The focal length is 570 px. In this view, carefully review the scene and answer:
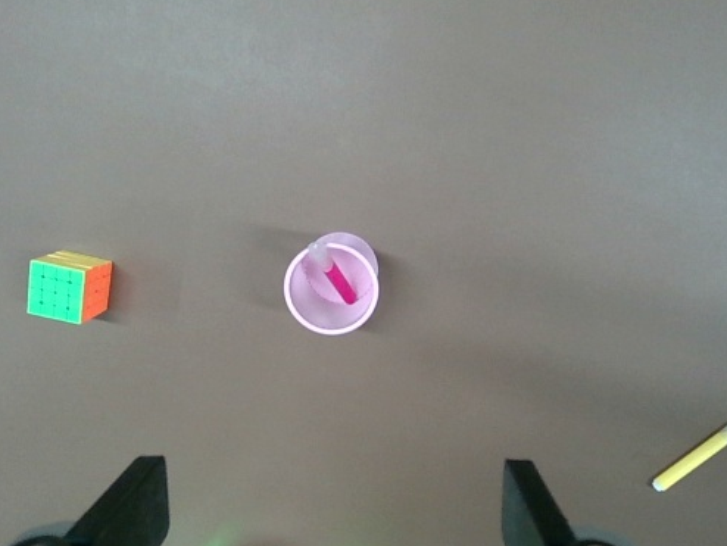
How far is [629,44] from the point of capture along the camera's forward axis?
56.8cm

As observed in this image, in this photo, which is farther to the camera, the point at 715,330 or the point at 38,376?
the point at 38,376

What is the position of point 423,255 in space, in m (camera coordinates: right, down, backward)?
(0.065, -0.019, -0.626)

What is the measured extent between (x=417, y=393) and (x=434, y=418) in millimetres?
37

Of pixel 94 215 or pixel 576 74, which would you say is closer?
pixel 576 74

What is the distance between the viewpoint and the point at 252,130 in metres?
0.612

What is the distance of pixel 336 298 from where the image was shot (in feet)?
2.027

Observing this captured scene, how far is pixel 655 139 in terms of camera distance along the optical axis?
585 mm

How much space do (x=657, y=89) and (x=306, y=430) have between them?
0.535 m

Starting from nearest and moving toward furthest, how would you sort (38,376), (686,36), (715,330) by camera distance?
1. (686,36)
2. (715,330)
3. (38,376)

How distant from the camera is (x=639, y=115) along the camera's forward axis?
0.581 m

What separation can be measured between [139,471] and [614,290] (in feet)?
1.917

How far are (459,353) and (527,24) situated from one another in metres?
0.355

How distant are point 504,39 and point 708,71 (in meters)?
0.209

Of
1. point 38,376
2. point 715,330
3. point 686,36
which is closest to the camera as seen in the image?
point 686,36

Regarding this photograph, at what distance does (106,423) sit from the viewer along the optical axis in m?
0.694

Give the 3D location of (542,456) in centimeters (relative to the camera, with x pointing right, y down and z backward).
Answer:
(21.0, 21.7, -66.4)

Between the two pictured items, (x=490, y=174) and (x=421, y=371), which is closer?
(x=490, y=174)

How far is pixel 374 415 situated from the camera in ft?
2.193

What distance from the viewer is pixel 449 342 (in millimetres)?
644

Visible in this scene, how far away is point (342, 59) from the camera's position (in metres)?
0.591

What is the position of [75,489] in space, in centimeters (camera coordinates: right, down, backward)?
(-36.3, 27.3, -71.6)

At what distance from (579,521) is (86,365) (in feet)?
2.037
